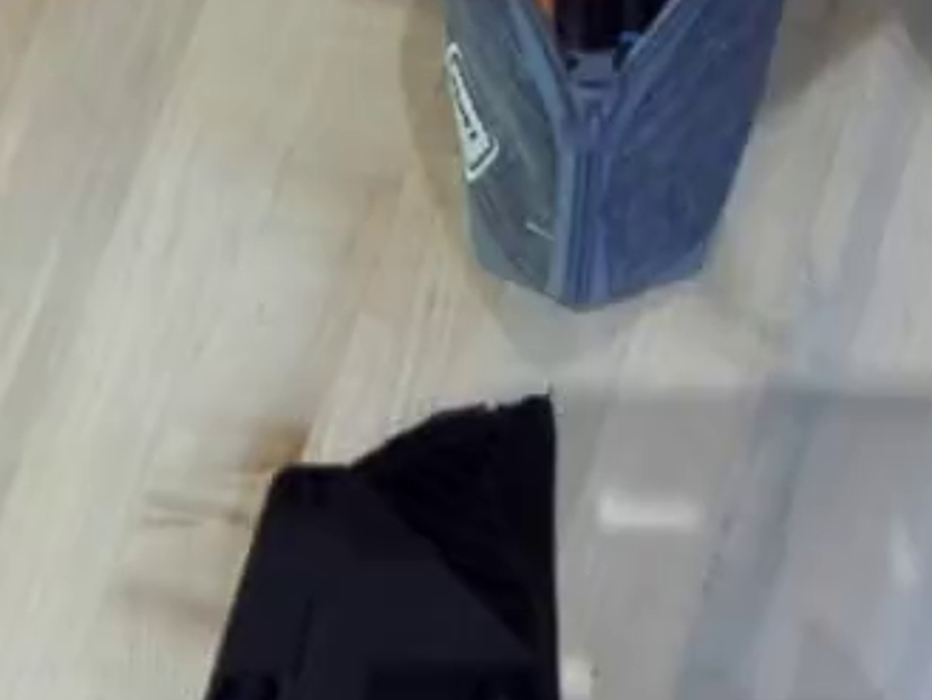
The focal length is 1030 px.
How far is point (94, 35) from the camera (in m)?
0.37
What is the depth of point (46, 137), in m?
0.36
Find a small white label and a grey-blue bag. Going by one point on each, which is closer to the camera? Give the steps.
Small white label: pixel (474, 137), depth ≈ 30.8 cm
Grey-blue bag: pixel (601, 148), depth ≈ 26.6 cm
Depths: 26.6 < 30.8
Answer: grey-blue bag
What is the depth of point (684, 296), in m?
0.34
